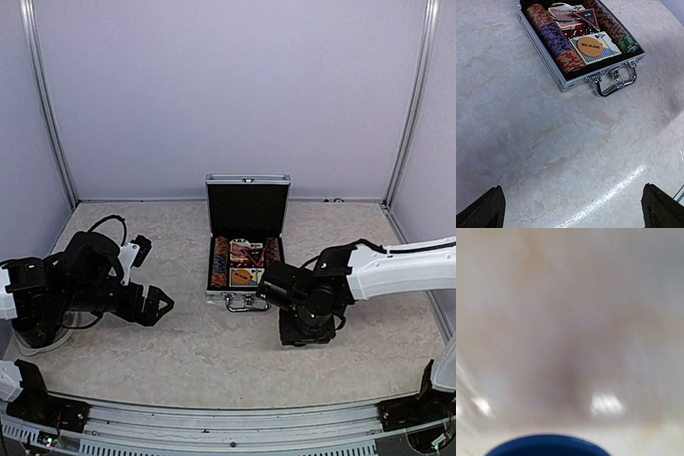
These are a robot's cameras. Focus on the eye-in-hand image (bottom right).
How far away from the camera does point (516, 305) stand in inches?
5.02

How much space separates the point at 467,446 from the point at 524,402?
0.129 feet

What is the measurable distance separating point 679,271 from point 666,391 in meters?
0.060

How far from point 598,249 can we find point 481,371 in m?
0.077

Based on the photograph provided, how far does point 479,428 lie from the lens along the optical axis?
0.137 m

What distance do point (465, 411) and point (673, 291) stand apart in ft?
0.380

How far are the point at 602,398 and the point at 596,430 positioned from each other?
0.018 m

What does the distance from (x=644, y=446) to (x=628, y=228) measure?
110 mm

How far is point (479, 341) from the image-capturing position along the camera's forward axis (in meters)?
0.129

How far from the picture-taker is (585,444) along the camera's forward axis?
0.084 meters

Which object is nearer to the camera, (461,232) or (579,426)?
(461,232)

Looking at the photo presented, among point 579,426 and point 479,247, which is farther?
point 579,426

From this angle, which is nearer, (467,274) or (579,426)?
(467,274)

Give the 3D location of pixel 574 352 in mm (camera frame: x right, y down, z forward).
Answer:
(2, 5, 135)

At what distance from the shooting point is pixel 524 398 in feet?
0.449

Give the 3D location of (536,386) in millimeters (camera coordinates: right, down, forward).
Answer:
(-16, 21, 136)

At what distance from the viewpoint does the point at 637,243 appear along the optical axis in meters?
0.128

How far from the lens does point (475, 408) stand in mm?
135

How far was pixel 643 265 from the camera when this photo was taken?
130 millimetres

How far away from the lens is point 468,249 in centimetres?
12.0

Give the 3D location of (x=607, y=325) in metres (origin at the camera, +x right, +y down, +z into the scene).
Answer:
(0.017, -0.008, 0.134)
